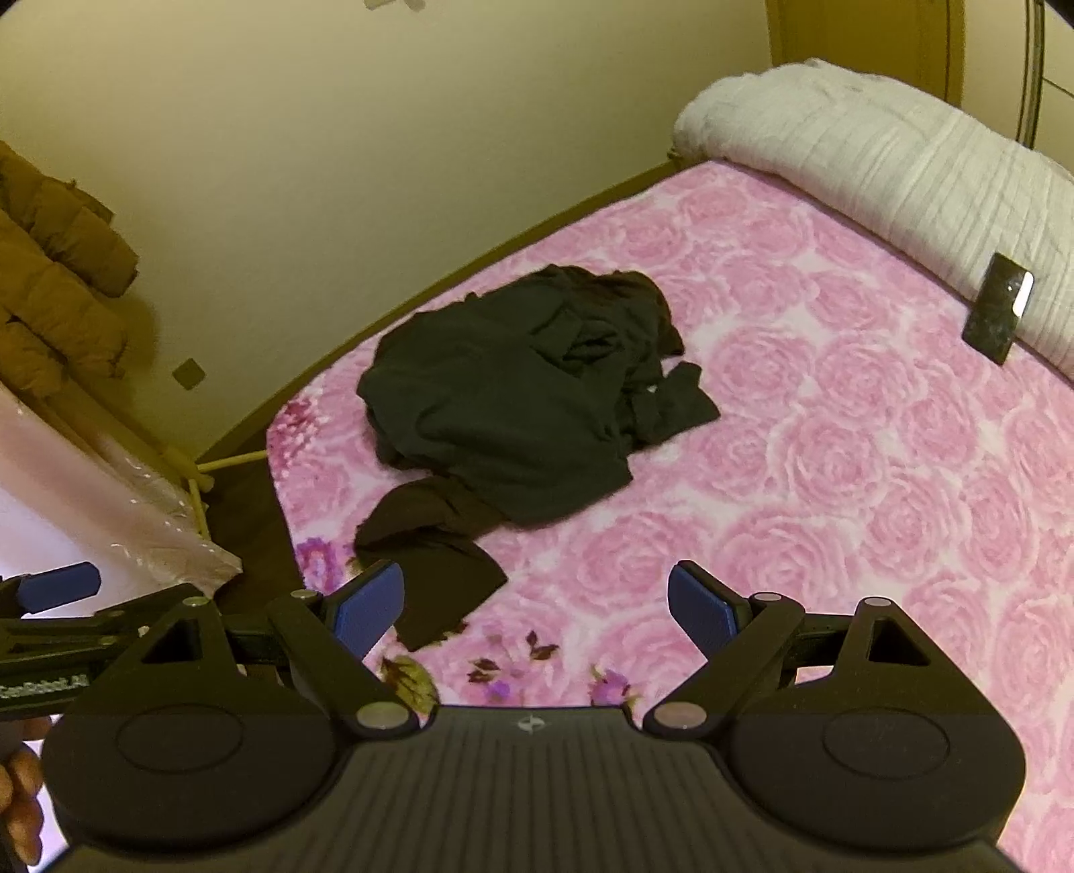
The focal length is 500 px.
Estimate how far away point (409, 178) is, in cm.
141.8
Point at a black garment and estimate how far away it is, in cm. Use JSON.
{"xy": [523, 392], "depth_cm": 46.9}
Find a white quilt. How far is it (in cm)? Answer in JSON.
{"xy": [874, 146], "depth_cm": 54.3}
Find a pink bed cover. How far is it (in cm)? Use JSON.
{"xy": [870, 456], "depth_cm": 44.8}
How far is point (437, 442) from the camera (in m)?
0.475
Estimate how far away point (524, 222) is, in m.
1.807
